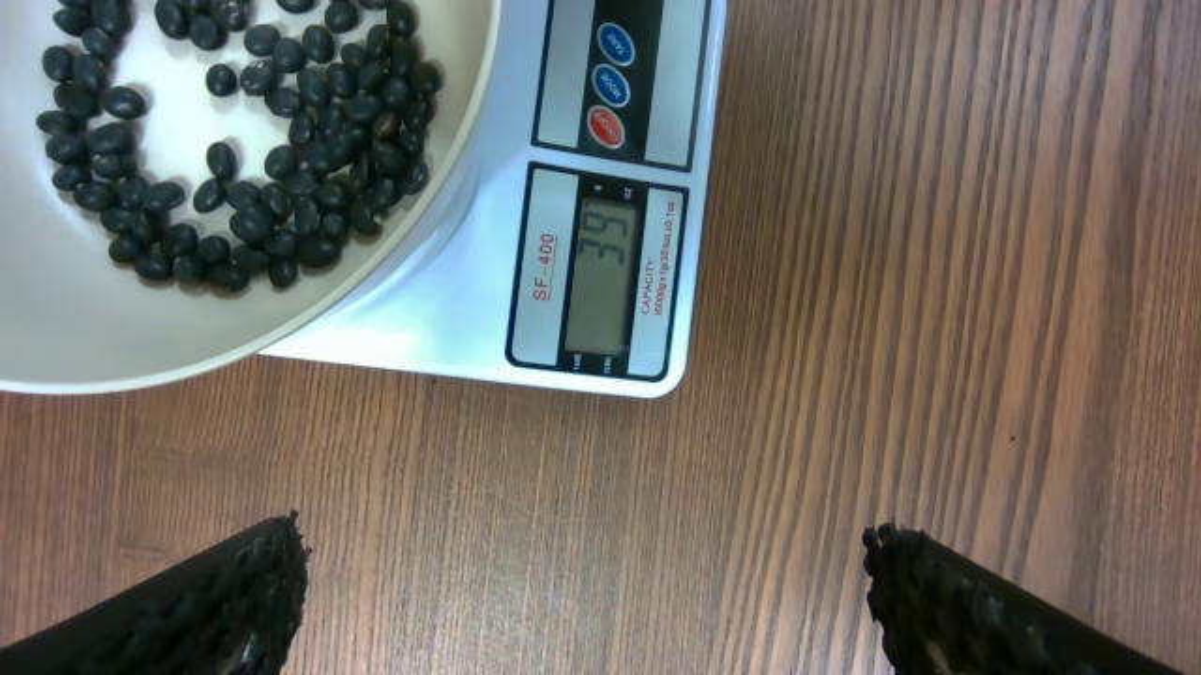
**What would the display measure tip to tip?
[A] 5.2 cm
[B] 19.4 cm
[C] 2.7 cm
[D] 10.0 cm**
A

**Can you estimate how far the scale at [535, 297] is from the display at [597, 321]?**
2.2 cm

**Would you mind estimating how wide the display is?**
2.0 cm

